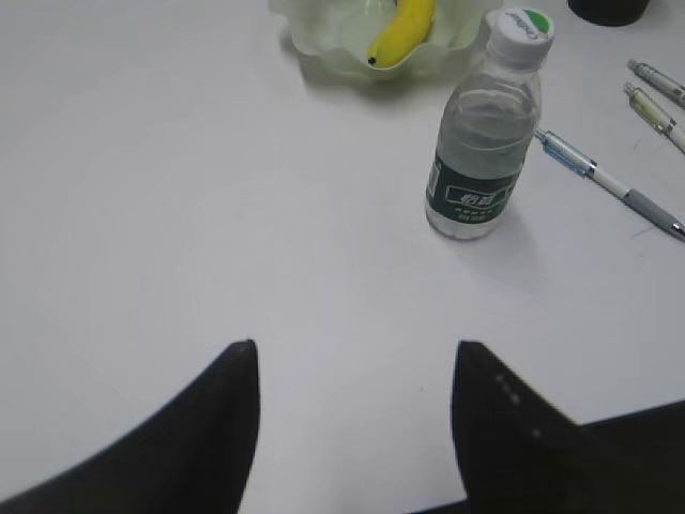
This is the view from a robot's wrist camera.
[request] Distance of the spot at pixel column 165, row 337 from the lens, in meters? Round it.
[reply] about 0.37 meters
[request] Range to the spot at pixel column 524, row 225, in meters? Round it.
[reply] about 0.41 meters
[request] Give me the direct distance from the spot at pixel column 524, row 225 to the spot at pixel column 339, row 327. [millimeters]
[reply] about 166 millimeters
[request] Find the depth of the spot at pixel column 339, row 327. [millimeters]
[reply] about 367 millimeters
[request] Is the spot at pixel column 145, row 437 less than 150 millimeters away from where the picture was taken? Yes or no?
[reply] yes
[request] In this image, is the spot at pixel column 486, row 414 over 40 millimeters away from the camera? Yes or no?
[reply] yes
